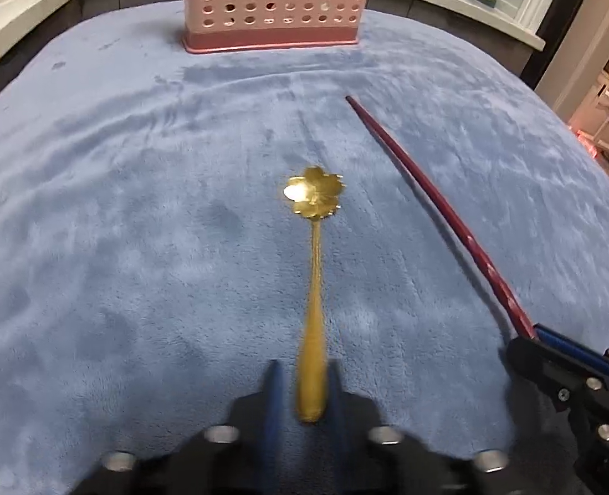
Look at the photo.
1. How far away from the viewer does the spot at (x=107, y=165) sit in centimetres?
16.7cm
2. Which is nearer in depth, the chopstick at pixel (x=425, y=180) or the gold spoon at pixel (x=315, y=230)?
The gold spoon
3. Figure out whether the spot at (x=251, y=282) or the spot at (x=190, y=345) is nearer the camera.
The spot at (x=190, y=345)
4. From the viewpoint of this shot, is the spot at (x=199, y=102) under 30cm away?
Yes
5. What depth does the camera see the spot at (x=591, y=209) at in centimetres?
23.3cm
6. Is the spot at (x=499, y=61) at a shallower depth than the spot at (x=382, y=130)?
No
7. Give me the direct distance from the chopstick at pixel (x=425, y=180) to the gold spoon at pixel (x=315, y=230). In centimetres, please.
7.9cm
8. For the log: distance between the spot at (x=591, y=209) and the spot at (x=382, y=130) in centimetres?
21.8cm
